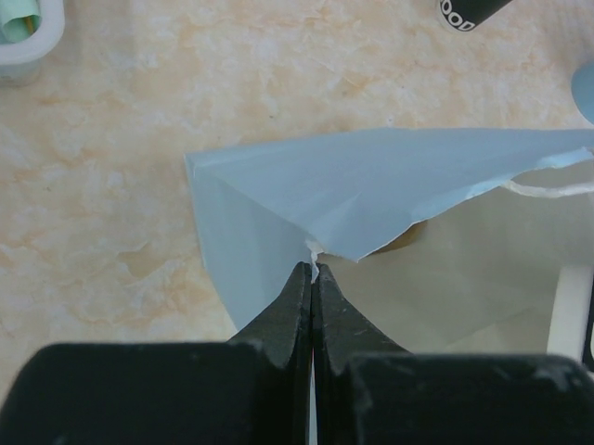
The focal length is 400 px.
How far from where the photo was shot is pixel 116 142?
15.14 inches

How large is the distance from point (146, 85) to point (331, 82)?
207mm

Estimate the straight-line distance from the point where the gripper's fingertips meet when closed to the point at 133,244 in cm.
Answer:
27.2

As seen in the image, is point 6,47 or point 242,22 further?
point 242,22

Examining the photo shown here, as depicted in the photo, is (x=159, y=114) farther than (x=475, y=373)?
Yes

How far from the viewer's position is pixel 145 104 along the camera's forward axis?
40.0 centimetres

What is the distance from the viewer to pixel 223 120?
1.387 feet

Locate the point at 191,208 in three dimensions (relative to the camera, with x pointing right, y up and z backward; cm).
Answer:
(-10.2, 1.4, -39.6)

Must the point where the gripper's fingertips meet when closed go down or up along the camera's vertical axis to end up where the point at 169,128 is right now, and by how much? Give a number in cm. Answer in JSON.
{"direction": "up", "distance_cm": 11.3}

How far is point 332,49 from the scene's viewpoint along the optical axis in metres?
0.49

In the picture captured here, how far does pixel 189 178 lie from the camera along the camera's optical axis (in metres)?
0.39

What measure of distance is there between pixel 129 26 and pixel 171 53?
4.7 centimetres

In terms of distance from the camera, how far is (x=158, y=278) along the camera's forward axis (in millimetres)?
373

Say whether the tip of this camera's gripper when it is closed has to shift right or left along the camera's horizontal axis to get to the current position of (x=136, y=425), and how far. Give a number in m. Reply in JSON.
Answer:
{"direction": "left", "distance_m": 0.018}

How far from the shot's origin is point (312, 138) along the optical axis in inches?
14.48

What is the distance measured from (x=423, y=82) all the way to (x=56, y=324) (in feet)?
1.62

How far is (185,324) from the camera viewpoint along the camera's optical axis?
372mm

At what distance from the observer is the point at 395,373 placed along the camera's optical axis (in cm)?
3.2

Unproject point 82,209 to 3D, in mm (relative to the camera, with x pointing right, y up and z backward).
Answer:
(-192, 12, -364)

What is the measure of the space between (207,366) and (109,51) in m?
0.45

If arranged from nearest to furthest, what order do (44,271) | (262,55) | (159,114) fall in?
1. (44,271)
2. (159,114)
3. (262,55)

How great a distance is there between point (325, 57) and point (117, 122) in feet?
0.81

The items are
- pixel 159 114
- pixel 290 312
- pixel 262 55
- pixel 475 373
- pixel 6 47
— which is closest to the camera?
pixel 475 373

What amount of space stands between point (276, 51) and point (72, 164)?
24.7cm

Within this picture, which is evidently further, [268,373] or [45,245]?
[45,245]

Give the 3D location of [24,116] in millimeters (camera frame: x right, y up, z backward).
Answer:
(-242, 95, -363)

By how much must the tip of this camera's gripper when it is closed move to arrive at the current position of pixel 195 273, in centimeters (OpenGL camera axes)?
(-10.2, -2.9, -23.5)
